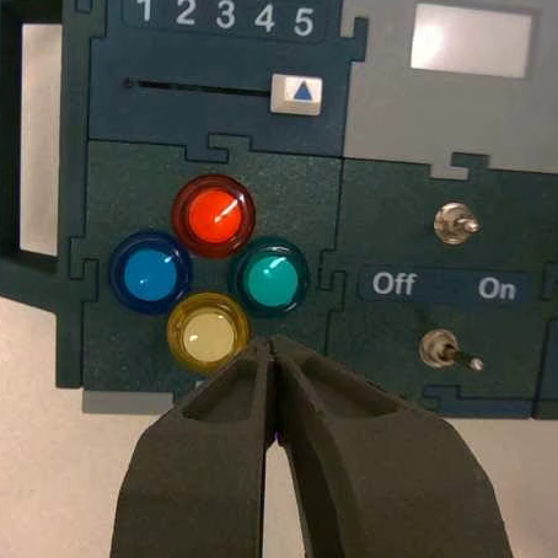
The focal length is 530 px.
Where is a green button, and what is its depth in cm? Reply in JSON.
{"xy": [271, 278], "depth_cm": 20.6}
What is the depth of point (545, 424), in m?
0.337
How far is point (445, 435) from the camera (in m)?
0.080
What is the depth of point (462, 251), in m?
0.223
